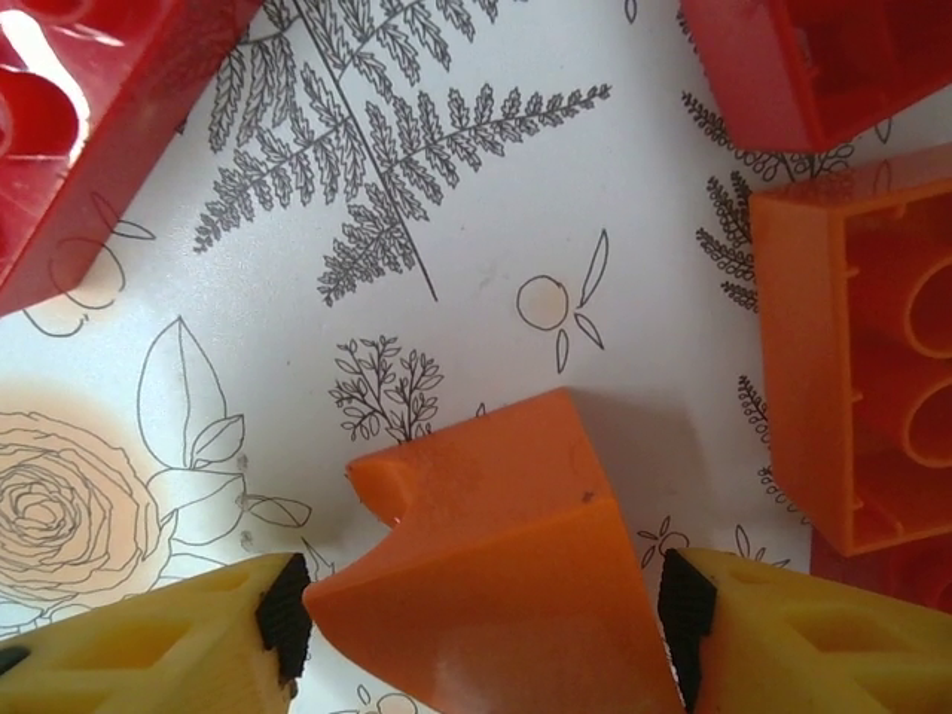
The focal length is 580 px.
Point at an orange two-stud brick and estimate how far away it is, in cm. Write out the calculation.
Location: (500, 598)
Edges: (340, 649), (632, 546)
Apparent size = sqrt((632 - 340)^2 + (649 - 546)^2) = 310 px
Actual size: about 3.9 cm
Distance from the camera = focal length * actual size / apparent size = 580 * 3.9 / 310 = 7.3 cm
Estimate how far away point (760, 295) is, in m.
0.086
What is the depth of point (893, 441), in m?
0.076
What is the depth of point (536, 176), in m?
0.082
